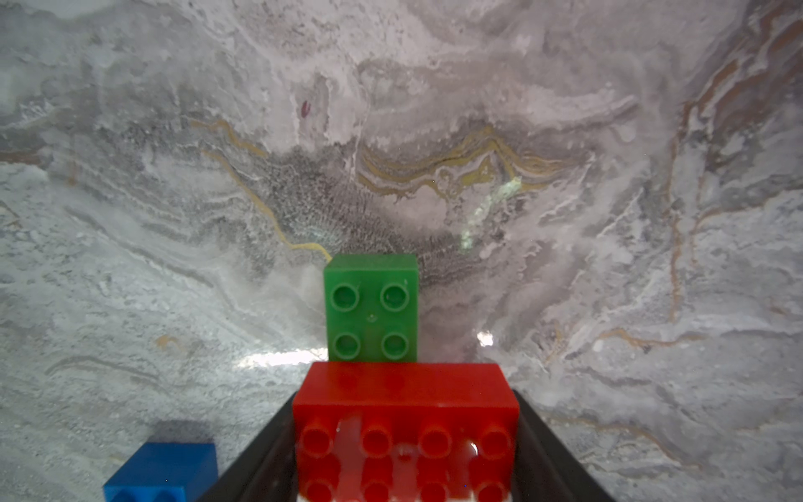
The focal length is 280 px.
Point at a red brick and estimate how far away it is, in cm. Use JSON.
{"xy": [406, 439], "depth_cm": 7.7}
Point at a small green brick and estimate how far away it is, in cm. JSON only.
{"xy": [371, 308], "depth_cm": 9.4}
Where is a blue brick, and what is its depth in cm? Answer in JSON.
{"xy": [161, 472], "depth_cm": 11.6}
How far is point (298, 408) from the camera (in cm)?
7.7
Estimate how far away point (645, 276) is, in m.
0.12
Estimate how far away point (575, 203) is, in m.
0.11
